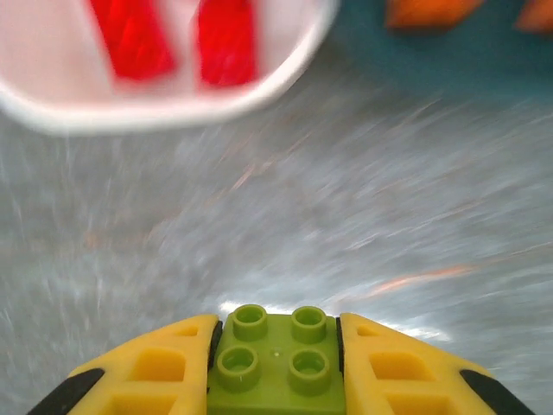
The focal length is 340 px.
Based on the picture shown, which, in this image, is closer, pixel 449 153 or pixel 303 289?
pixel 449 153

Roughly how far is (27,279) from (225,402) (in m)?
0.244

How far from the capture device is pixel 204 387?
6.1cm

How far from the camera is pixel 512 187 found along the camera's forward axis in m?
0.179

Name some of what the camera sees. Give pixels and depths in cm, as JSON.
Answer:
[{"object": "lime brick", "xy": [276, 365], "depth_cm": 8.1}]

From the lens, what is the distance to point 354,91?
18.5cm

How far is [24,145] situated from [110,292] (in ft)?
0.377

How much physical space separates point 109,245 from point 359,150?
0.174 meters

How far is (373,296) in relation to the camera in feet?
0.658

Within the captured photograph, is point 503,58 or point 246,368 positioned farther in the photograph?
point 503,58

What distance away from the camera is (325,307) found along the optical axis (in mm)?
207

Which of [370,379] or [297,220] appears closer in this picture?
[370,379]

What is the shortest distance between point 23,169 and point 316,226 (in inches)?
7.97

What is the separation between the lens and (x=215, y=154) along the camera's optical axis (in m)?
0.204

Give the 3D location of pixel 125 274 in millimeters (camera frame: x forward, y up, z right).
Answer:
(228, -47, -105)

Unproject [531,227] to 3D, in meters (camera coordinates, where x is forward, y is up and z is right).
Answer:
(0.180, -0.012, 0.136)

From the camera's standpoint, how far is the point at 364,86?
18.4cm

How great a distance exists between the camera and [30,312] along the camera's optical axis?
0.247 meters
